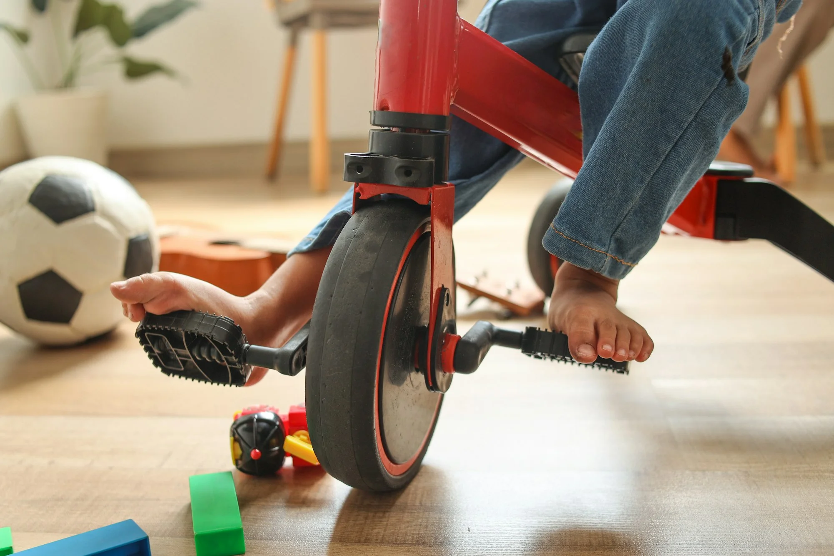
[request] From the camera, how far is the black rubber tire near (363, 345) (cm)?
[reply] 83.1 centimetres
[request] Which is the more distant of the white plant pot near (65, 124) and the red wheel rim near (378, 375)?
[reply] the white plant pot
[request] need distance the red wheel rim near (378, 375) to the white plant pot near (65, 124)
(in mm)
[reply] 1894 millimetres
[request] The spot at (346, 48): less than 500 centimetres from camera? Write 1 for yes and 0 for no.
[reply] 1
